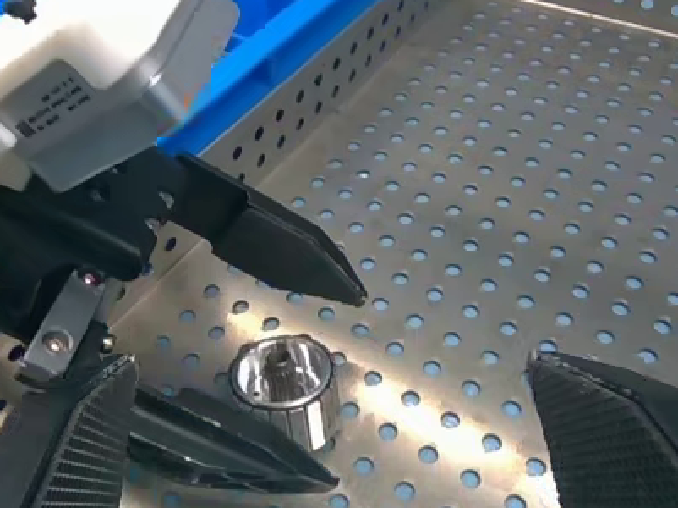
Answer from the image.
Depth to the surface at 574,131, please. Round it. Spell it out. thirteen inches
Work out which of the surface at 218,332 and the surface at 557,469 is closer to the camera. the surface at 557,469
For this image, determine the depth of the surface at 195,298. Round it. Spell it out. ten inches
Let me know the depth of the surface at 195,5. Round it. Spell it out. five inches
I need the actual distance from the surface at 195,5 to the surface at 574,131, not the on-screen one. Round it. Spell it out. ten inches
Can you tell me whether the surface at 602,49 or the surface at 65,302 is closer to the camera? the surface at 65,302
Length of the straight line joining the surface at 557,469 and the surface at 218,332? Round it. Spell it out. seven inches
